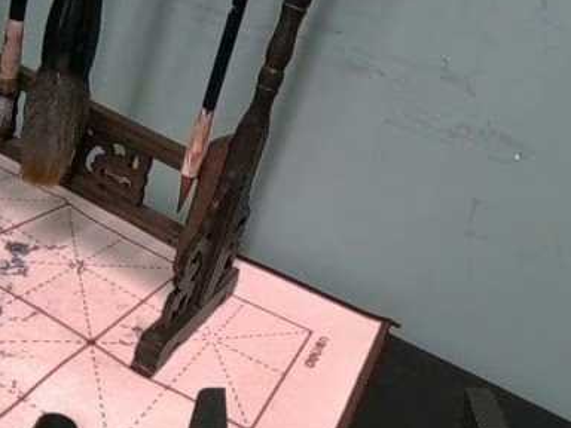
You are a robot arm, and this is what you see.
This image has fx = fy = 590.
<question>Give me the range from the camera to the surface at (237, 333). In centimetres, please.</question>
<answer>36.6 centimetres</answer>
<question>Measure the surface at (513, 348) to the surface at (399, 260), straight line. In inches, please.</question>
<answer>4.1 inches</answer>
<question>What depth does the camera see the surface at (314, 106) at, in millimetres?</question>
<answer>401 millimetres</answer>
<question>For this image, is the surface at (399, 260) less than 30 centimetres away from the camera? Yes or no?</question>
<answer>No</answer>
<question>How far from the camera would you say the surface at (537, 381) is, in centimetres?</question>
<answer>41.5 centimetres</answer>
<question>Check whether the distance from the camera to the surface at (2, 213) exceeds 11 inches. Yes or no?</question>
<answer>Yes</answer>
